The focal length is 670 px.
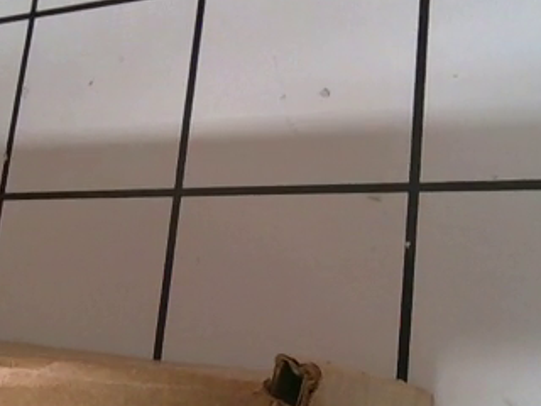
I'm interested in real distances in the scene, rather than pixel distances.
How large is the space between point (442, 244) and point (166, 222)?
115 mm

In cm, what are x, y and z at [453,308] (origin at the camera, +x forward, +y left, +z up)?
(24.1, -6.4, -3.8)

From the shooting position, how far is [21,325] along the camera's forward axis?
0.30 metres

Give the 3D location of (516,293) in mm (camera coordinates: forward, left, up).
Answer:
(237, -84, -32)

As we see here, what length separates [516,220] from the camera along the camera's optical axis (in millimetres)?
245

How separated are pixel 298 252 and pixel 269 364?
45mm

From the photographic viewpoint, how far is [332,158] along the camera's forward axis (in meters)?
0.27

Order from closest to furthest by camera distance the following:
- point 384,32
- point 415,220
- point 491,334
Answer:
point 491,334, point 415,220, point 384,32

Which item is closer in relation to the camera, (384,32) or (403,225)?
(403,225)

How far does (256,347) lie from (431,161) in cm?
9.7

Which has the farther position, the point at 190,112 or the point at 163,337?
the point at 190,112

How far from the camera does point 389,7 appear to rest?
0.940ft

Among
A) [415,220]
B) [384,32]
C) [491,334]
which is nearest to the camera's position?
[491,334]

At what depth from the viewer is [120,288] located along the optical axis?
0.29 metres

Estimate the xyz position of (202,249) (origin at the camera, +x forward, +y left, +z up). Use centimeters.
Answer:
(28.1, 2.9, -2.0)

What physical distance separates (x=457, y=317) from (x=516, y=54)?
100 millimetres

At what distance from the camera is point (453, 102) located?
0.27 metres

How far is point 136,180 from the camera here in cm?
30.2

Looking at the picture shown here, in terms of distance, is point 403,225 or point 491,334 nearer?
point 491,334

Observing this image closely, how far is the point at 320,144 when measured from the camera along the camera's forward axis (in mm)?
278

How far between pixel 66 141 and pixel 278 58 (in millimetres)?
109

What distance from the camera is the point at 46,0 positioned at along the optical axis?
1.161 ft

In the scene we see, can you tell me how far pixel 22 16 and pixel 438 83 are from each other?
0.22m
